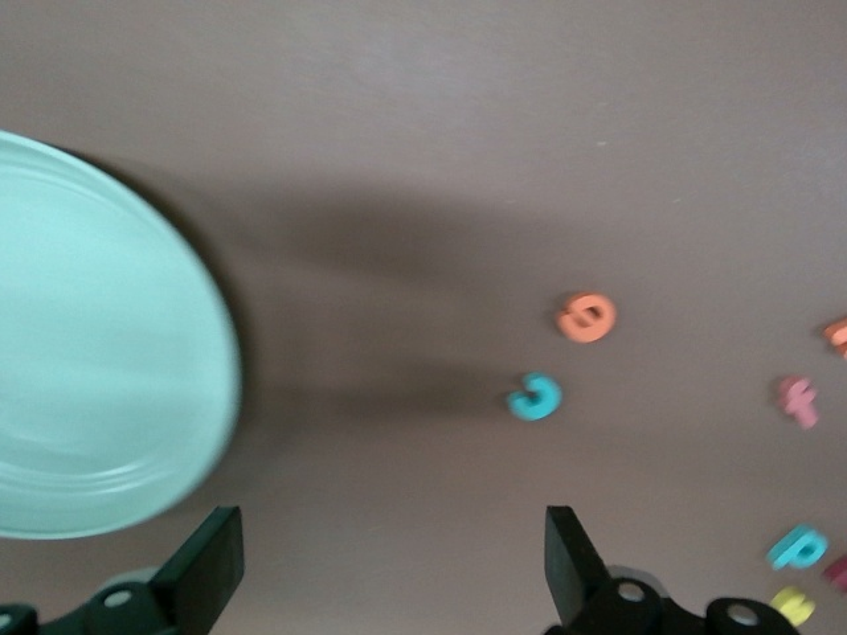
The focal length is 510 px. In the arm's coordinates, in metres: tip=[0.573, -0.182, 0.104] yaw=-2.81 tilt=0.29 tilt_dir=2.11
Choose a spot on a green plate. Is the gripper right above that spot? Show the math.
Green plate: pixel (122, 377)
Spot straight below the gripper: (393, 364)
Error right in the image ≈ -0.135 m
Error up in the image ≈ 0.002 m
Image right, in the arm's axes = (cos(yaw), sin(yaw)) = (cos(-2.81), sin(-2.81)) = (-0.946, -0.326)
Image up, in the arm's axes = (-sin(yaw), cos(yaw)) = (0.326, -0.946)
Move = error right × image right + error up × image up = -0.135 × (-0.946, -0.326) + 0.002 × (0.326, -0.946) = (0.128, 0.042) m
Goal = tip + move = (0.573, -0.182) + (0.128, 0.042) = (0.701, -0.140) m
Length of the move = √(0.128² + 0.042²) = 0.135 m
Lined up (within 0.02 m)? 0.135 ≥ 0.02, so no
